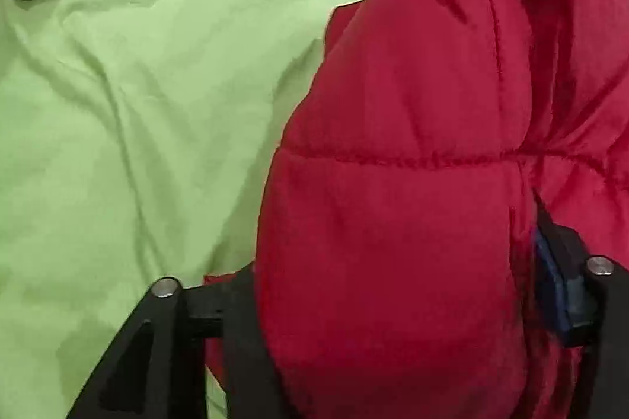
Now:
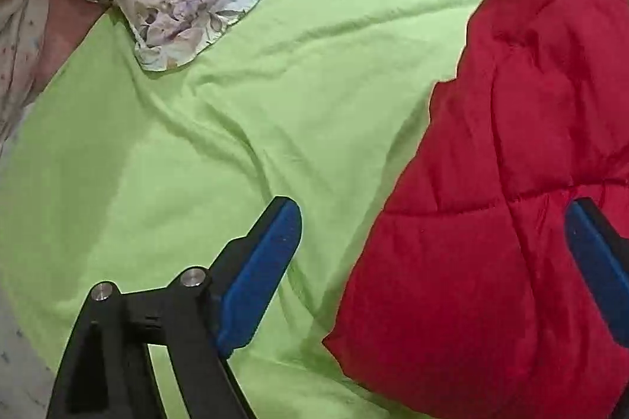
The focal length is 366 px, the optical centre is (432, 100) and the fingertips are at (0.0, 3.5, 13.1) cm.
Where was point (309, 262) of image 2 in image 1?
[168, 235]
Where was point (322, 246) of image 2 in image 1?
[185, 213]
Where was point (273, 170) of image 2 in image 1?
[129, 114]
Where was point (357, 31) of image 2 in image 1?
out of view
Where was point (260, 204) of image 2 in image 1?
[115, 157]
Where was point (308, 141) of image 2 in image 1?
[173, 79]
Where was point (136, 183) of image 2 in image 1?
out of view
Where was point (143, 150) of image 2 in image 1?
[2, 93]
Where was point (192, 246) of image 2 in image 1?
[40, 211]
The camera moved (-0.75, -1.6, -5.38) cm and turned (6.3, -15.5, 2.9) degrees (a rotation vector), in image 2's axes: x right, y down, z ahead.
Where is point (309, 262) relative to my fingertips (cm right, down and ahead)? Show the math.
Same point in image 1: (168, 235)
Lens distortion: too large to triangulate
Depth by eye: about 21.1 cm
Right of the camera: about -7.9 cm
Down from the camera: about 10.5 cm
From the fingertips = (right, down, depth) - fingertips = (-7.9, 10.5, 21.1) - (0.0, 3.5, 13.1) = (-7.9, 7.0, 8.0) cm
Between the fingers? no
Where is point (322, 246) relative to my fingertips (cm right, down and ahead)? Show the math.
Same point in image 1: (185, 213)
Lens distortion: too large to triangulate
Depth by eye: about 22.4 cm
Right of the camera: about -7.4 cm
Down from the camera: about 9.8 cm
From the fingertips = (right, down, depth) - fingertips = (-7.4, 9.8, 22.4) - (0.0, 3.5, 13.1) = (-7.4, 6.3, 9.3) cm
Between the fingers? no
